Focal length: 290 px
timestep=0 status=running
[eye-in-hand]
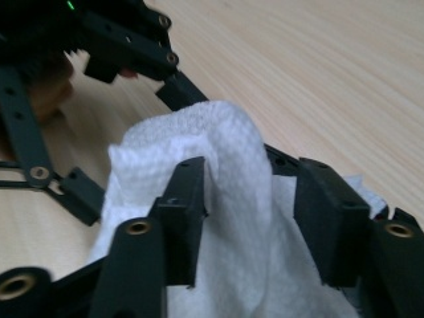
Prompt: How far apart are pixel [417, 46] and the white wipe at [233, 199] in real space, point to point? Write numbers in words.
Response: Twenty-five centimetres

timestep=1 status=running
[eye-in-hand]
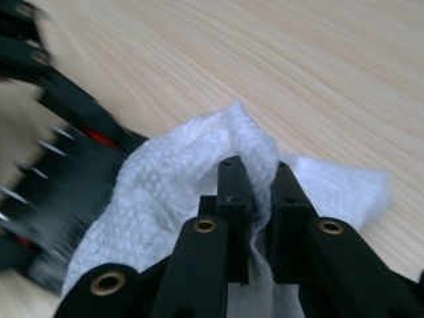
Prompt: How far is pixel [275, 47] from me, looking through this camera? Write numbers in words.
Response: Twenty-three centimetres

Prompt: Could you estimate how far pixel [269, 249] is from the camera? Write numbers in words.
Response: Eight centimetres

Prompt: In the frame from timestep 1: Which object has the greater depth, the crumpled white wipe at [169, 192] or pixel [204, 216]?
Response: The crumpled white wipe at [169, 192]

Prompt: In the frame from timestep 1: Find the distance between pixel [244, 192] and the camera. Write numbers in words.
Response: Eight centimetres

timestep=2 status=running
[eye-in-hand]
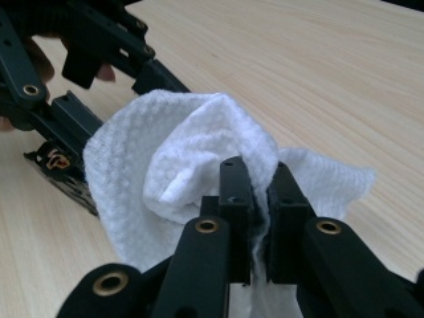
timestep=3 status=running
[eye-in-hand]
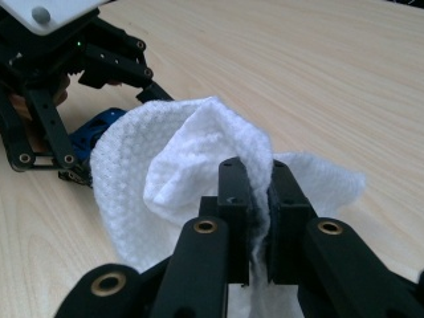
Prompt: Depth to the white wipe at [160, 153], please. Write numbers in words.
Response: Thirteen centimetres

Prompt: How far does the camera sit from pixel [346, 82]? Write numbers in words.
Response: Twenty-eight centimetres

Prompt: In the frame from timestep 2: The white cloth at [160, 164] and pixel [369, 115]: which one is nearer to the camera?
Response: The white cloth at [160, 164]

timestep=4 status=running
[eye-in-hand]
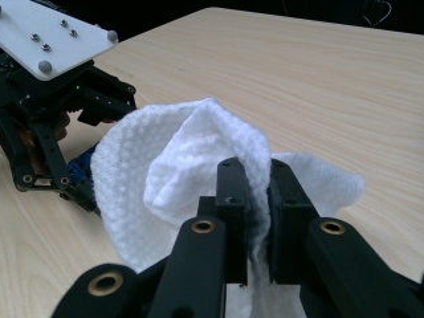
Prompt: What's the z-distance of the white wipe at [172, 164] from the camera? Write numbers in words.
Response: Twelve centimetres

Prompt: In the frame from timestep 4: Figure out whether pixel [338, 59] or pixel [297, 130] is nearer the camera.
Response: Pixel [297, 130]

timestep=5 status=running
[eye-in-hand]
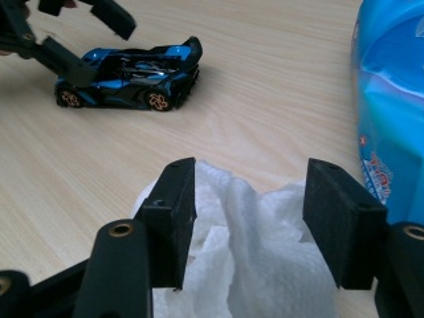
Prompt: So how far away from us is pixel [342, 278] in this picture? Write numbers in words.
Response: Seven centimetres

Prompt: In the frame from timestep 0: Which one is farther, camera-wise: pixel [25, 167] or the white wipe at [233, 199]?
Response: Pixel [25, 167]

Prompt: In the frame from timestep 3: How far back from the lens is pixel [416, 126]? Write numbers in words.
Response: Twenty-three centimetres

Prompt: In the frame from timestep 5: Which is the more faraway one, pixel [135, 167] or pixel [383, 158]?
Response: Pixel [135, 167]

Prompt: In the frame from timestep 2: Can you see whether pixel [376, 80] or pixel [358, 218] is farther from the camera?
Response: Pixel [376, 80]

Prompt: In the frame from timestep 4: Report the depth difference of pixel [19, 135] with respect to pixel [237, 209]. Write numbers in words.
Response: Thirteen centimetres

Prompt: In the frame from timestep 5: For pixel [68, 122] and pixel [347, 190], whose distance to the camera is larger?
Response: Pixel [68, 122]

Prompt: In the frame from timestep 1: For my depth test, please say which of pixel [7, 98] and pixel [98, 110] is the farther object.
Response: Pixel [7, 98]

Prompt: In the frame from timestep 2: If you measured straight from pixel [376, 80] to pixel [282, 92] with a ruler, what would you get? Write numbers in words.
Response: Nine centimetres

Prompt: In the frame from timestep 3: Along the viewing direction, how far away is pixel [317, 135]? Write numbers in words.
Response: Twenty-four centimetres

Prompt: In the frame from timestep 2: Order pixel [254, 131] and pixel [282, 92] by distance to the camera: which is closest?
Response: Pixel [254, 131]

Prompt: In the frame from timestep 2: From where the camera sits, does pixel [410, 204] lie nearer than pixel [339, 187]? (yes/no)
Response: No

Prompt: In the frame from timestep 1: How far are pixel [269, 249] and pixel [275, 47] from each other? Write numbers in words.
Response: Nineteen centimetres

